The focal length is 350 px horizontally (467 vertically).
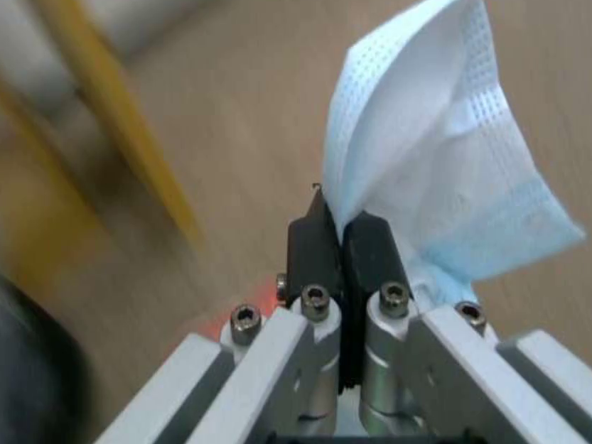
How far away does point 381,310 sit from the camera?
0.312 feet

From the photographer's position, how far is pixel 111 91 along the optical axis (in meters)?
0.368

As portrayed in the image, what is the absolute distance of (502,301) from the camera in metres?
0.387

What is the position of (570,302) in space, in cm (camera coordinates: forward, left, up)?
(36.6, -29.7, -6.6)

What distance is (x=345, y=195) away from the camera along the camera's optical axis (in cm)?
12.6

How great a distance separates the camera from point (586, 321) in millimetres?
353

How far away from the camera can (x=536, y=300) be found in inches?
14.86

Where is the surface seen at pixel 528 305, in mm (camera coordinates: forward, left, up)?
(377, -258, -70)

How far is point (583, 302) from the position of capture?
363 mm

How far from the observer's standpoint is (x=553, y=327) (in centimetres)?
35.8

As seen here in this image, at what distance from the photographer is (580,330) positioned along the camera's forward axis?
350 mm
